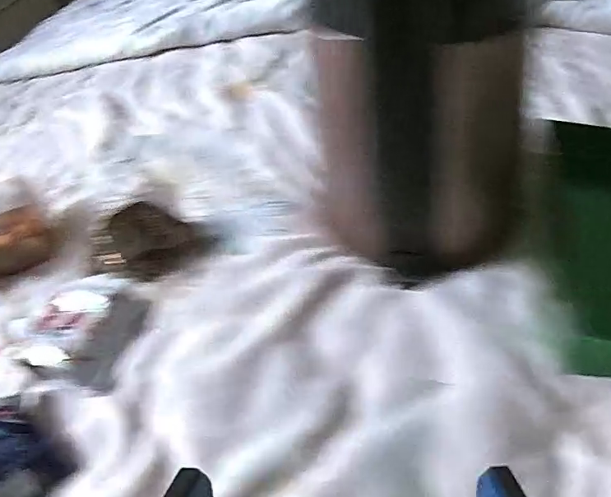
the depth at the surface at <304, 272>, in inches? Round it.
12
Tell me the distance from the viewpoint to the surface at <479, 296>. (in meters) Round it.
0.29
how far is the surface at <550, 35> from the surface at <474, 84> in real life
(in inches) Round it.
19
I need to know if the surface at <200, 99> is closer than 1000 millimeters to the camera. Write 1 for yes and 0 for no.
1
